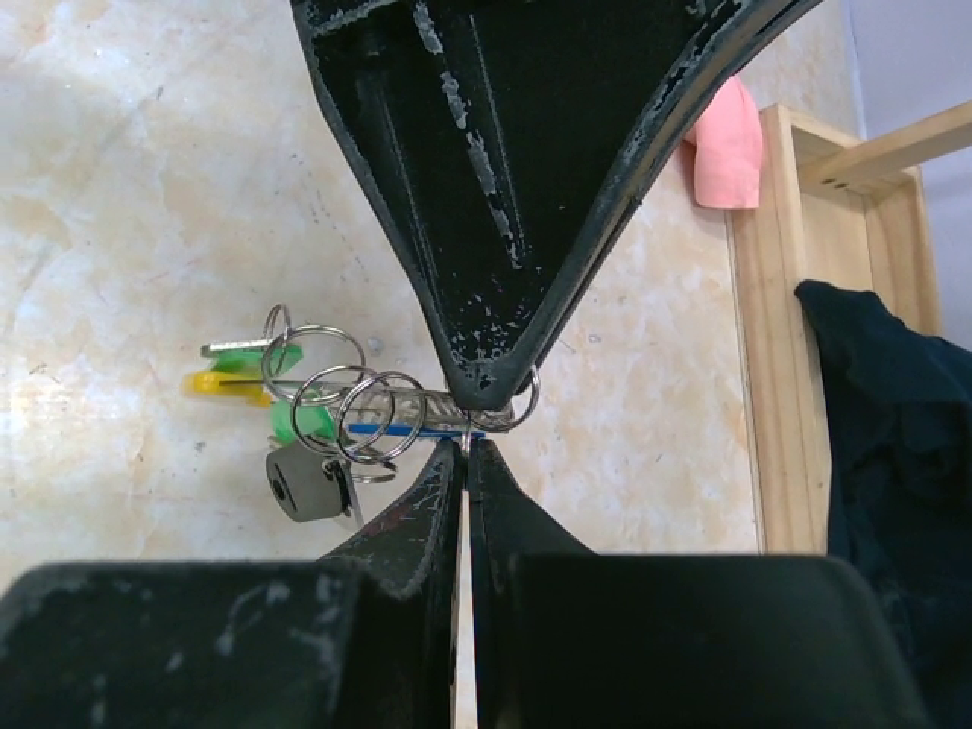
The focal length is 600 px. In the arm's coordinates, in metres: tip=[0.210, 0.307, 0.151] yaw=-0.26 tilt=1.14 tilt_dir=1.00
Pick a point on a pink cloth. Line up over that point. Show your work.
Pink cloth: at (726, 132)
Spot straight below the gripper: (297, 457)
Error right in the picture ≈ 0.270 m
Error up in the picture ≈ 0.227 m
Picture right, in the arm's axes = (cos(yaw), sin(yaw)) = (cos(-0.26), sin(-0.26)) = (0.966, -0.257)
Picture up, in the arm's axes = (-sin(yaw), cos(yaw)) = (0.257, 0.966)
Move = error right * picture right + error up * picture up = 0.270 * (0.966, -0.257) + 0.227 * (0.257, 0.966) = (0.319, 0.150) m
Target = tip + move = (0.210, 0.307) + (0.319, 0.150) = (0.529, 0.457) m
Length of the move = sqrt(0.319^2 + 0.150^2) = 0.353 m
Lined up before the move (within 0.02 m)? 0.353 >= 0.02, so no
